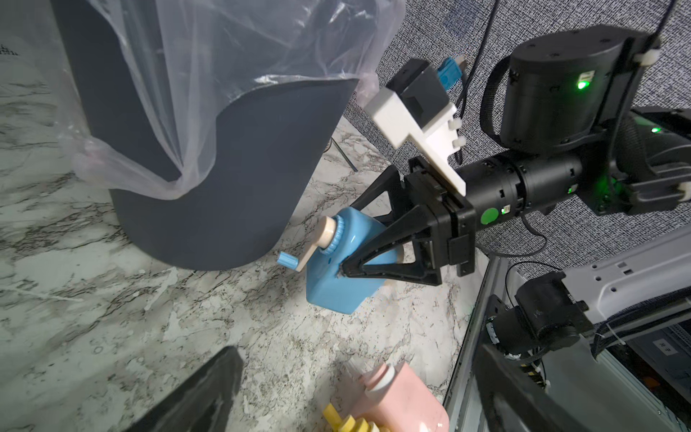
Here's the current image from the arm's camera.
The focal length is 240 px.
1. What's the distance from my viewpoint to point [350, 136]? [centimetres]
Approximately 66.3 centimetres.
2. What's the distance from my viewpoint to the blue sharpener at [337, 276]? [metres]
Approximately 0.197 metres.
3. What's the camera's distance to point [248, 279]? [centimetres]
Approximately 28.3 centimetres.
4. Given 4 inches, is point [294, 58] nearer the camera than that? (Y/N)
N.
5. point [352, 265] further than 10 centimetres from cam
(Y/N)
Y.
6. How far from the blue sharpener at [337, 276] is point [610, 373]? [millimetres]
Approximately 766 millimetres.
